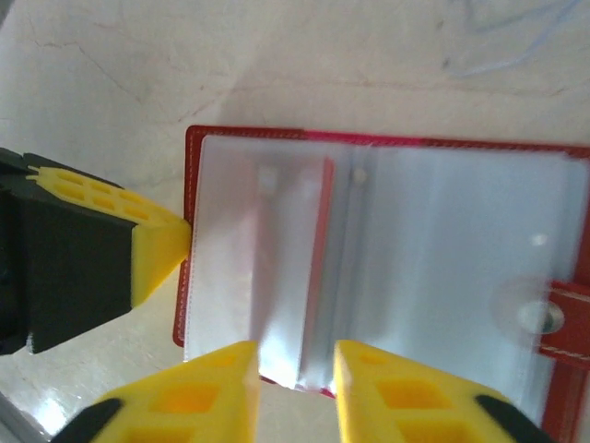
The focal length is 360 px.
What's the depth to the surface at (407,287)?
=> 12.3 centimetres
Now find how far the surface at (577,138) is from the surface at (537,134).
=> 1.0 centimetres
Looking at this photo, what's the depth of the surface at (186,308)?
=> 16.6 centimetres
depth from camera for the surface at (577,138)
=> 11.0 centimetres
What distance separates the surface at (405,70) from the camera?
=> 12.9 centimetres
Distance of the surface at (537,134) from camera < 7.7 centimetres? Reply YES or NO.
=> NO
